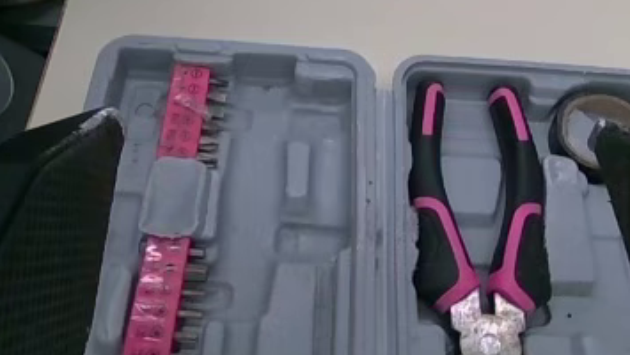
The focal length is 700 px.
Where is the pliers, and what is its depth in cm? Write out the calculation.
Pixel: (488, 311)
Endpoints: (418, 293), (551, 285)
Size in pixels = sqrt((551 - 418)**2 + (293 - 285)**2) = 133 px
Actual size ~ 4.9 cm
Distance from the camera = focal length * actual size / size in pixels = 700 * 4.9 / 133 = 25.8 cm
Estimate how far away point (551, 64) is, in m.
0.31
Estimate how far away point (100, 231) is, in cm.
9.3
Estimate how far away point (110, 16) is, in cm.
34.3
